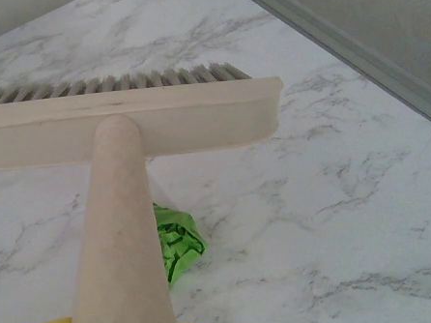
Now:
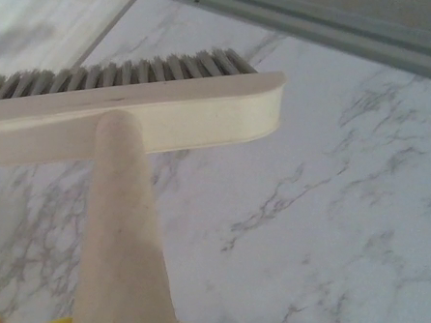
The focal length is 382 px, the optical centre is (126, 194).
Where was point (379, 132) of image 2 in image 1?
[313, 107]
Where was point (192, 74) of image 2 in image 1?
moved
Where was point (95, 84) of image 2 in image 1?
moved
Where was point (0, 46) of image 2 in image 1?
out of view
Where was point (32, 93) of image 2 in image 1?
moved
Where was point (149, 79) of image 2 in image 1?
moved
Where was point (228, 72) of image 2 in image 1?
moved
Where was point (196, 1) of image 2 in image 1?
out of view
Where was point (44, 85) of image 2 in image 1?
moved
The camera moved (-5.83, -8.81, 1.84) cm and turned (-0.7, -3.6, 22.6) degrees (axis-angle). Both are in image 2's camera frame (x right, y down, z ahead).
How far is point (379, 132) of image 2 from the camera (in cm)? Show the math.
Match in image 1: (313, 107)
Lens distortion: small
With the camera's turn undone = (313, 107) rotated by (0.7, 3.6, -22.6) degrees = (293, 27)
Parallax in y = 27 - 132 = -105 px
Pixels from centre = 27 - 194 = -167 px
Depth = (focal length · move down - pixels from centre · move ahead) / parallax = (382 · (-8.81) - (-167) · 1.84) / (-105) = (-3365.42 - (-307.28)) / (-105) = -3058.14 / (-105) = 29.1 cm
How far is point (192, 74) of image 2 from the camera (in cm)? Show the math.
Match in image 1: it moved, so can't triangulate
Depth by eye ≈ 19.2 cm
